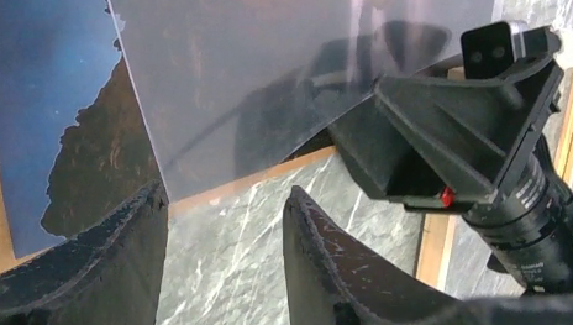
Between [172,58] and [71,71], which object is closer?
[71,71]

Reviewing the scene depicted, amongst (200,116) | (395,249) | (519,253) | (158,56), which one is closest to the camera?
(158,56)

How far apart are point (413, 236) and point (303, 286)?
1.252 ft

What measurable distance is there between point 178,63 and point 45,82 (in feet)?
0.200

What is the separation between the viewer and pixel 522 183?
31.5cm

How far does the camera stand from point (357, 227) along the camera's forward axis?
0.397m

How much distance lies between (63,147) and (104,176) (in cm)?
2.3

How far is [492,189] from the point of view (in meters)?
0.278

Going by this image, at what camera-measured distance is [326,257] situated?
94 millimetres

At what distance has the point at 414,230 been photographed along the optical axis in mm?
463

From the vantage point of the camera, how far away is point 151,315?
0.123 metres

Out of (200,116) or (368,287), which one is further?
(200,116)

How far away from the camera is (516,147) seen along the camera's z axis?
29.2 cm

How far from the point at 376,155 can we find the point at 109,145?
169 millimetres

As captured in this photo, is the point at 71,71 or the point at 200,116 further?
the point at 200,116

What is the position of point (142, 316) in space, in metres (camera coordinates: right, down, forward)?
(-0.030, 0.032, 0.111)

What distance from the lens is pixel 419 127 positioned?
0.276m

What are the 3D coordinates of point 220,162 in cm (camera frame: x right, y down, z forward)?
(-3.4, 0.0, 27.3)

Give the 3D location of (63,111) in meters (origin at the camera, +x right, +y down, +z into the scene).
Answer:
(-0.088, -0.020, 0.204)

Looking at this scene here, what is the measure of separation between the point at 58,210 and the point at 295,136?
14.1 centimetres

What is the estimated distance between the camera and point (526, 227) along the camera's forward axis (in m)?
0.330

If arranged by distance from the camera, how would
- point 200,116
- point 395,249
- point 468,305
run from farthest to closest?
1. point 395,249
2. point 200,116
3. point 468,305

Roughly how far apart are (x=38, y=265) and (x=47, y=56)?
0.430 feet
